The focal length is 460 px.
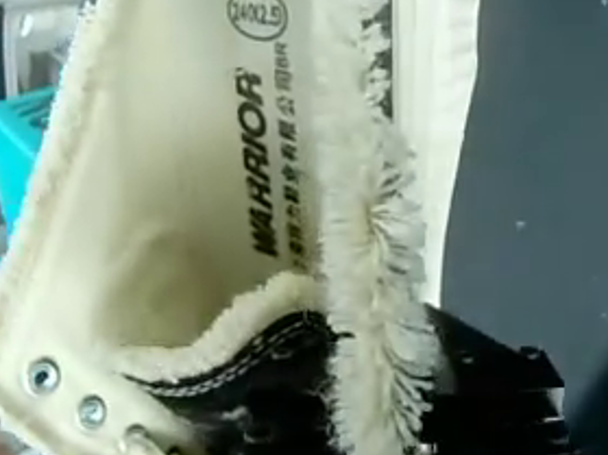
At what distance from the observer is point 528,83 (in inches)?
9.67

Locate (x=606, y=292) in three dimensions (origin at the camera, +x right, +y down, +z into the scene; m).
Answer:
(0.205, 0.054, 0.269)

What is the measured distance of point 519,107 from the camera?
0.256m

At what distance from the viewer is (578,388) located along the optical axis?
31.4 centimetres

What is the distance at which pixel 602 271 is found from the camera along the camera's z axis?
0.869ft

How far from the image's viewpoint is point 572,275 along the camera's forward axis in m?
0.280

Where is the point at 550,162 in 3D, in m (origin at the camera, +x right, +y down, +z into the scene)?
(0.154, -0.038, 0.258)

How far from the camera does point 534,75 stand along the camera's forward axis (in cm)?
24.1

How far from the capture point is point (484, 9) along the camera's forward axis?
0.792 ft

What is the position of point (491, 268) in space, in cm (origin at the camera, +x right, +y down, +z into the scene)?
(13.4, 3.3, 31.6)

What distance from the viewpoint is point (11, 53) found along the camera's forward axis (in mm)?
1024

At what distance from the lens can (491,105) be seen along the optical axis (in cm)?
26.6
